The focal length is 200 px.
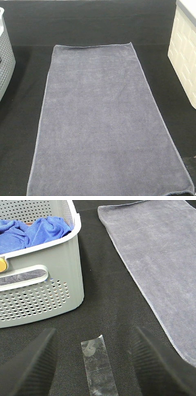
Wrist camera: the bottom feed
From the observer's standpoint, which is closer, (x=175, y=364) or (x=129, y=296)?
(x=175, y=364)

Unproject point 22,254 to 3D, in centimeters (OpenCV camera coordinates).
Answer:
(-10.5, -6.1, 27.7)

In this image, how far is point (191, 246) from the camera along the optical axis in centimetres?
55.1

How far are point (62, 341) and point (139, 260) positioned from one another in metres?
0.285

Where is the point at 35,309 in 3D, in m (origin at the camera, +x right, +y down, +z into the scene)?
(-0.120, 0.023, 0.392)

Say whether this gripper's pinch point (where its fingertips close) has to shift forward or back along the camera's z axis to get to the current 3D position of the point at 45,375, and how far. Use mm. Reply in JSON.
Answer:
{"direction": "back", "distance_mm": 26}

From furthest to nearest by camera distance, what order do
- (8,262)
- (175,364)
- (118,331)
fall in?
(118,331)
(8,262)
(175,364)

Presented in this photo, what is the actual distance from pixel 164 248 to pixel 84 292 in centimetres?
25.8

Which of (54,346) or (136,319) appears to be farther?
(136,319)

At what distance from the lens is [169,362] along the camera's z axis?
8.2cm

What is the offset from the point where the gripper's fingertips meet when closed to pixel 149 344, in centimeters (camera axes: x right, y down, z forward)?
(2.6, -0.5, -2.6)

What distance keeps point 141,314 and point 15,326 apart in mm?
268

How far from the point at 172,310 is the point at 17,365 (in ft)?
1.301

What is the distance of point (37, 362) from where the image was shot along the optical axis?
84 millimetres

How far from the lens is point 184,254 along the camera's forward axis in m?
0.532

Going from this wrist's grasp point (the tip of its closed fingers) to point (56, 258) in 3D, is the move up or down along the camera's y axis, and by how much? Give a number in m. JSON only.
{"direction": "up", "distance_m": 0.088}

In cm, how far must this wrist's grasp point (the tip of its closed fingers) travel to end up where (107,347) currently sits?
27.4

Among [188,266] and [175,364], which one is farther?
[188,266]

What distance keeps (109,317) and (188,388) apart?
363mm

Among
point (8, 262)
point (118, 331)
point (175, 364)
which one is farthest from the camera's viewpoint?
point (118, 331)

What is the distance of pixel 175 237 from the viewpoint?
22.84 inches

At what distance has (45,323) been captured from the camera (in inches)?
16.83

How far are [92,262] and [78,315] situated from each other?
16.6 cm

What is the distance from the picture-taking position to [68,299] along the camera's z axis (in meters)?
0.402

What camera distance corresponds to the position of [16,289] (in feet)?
1.106

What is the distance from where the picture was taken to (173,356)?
87mm

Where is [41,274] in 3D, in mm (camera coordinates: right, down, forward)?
(-94, -40, 333)
